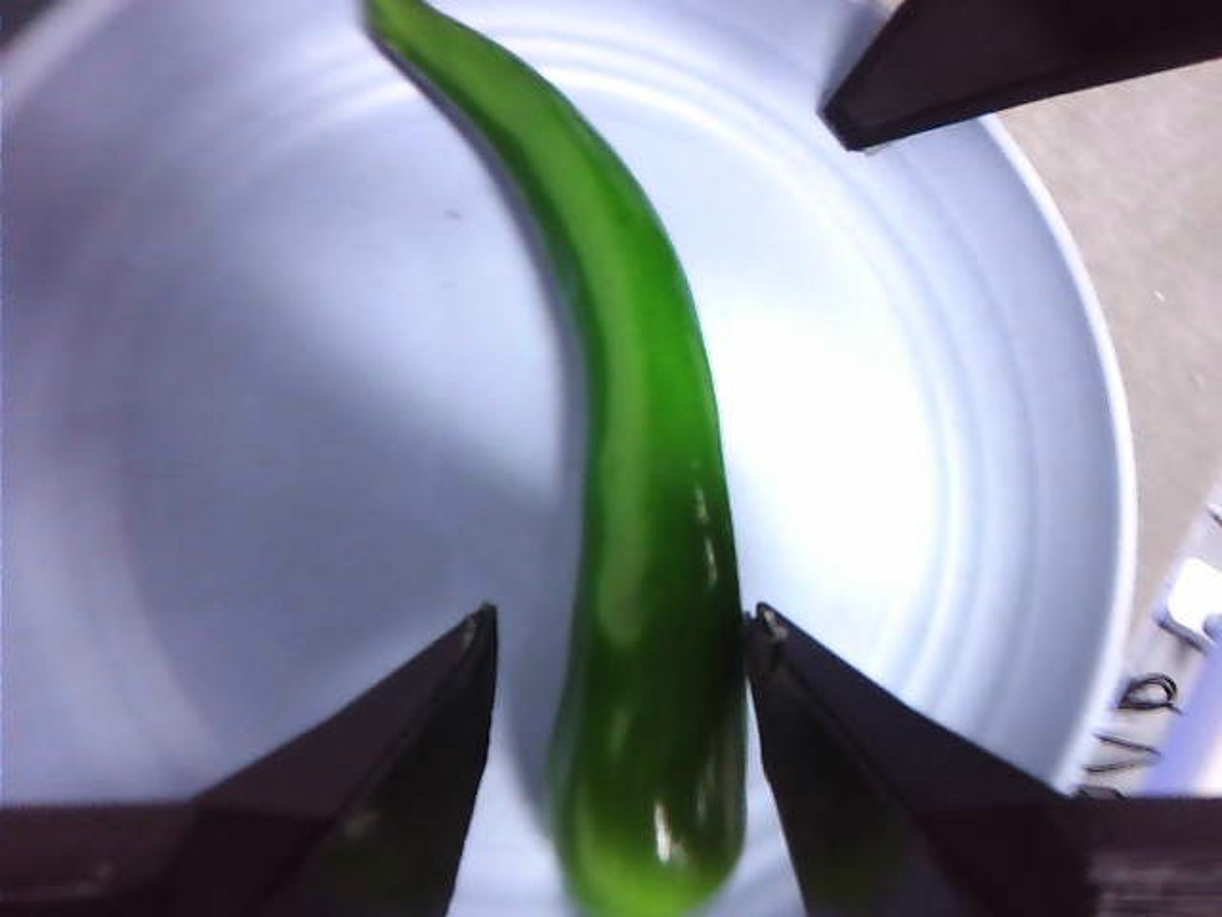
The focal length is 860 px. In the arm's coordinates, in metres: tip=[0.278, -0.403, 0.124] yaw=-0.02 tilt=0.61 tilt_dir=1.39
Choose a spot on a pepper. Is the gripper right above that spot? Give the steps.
Pepper: pixel (640, 554)
Where the gripper would land: (611, 641)
Offset right in the picture ≈ 0.006 m
Offset up in the picture ≈ 0.016 m
Picture right, in the arm's axes = (cos(yaw), sin(yaw)) = (cos(-0.02), sin(-0.02)) = (1.000, -0.020)
Picture up, in the arm's axes = (-sin(yaw), cos(yaw)) = (0.020, 1.000)
Move = offset right × picture right + offset up × picture up = 0.006 × (1.000, -0.020) + 0.016 × (0.020, 1.000) = (0.006, 0.016) m
New position = tip + move = (0.278, -0.403) + (0.006, 0.016) = (0.284, -0.387) m
Distance to move = √(0.006² + 0.016²) = 0.017 m
Lined up (within 0.02 m)? 0.017 < 0.02, so yes
